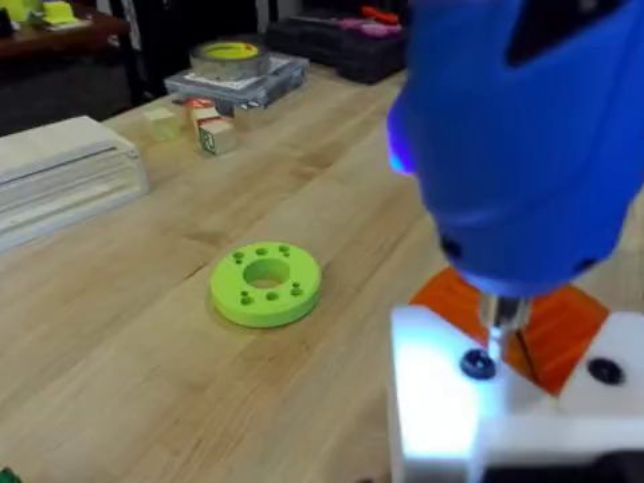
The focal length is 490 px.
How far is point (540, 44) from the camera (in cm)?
8.3
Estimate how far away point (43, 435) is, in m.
0.297
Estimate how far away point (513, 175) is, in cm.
9.6
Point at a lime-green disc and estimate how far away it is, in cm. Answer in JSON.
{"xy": [266, 277], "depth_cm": 41.6}
